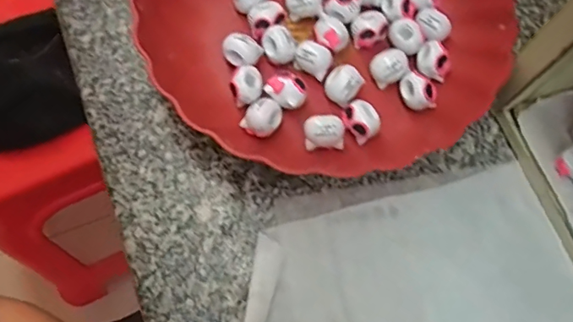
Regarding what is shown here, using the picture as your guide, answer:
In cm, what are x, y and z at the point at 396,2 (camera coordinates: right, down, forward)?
(7.8, -11.2, 34.5)

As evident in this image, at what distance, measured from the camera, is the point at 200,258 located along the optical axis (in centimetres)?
30.3

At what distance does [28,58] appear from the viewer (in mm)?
571

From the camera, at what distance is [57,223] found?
41.92 inches

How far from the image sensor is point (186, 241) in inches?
12.04

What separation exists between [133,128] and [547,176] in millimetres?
271

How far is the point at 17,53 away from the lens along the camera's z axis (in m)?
0.563

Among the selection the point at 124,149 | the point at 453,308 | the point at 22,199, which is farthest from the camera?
the point at 22,199

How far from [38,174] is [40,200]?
1.69 inches

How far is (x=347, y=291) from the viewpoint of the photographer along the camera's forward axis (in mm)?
295

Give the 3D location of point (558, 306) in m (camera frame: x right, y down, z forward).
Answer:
(0.162, 0.087, 0.293)

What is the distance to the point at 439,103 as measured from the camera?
33.6cm

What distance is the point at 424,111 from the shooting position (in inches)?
13.15

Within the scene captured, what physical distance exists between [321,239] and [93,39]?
8.49 inches

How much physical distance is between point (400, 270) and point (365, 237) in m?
0.028

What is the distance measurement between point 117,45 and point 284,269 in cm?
19.8

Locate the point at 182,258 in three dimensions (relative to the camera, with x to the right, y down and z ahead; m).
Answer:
(-0.064, 0.060, 0.302)

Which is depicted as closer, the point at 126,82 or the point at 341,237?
the point at 341,237

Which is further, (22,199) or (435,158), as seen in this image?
(22,199)

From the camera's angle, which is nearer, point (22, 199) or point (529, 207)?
point (529, 207)

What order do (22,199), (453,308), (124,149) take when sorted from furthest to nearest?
(22,199), (124,149), (453,308)

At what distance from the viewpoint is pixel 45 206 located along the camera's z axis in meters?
0.625

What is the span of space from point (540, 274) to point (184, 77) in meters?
0.256
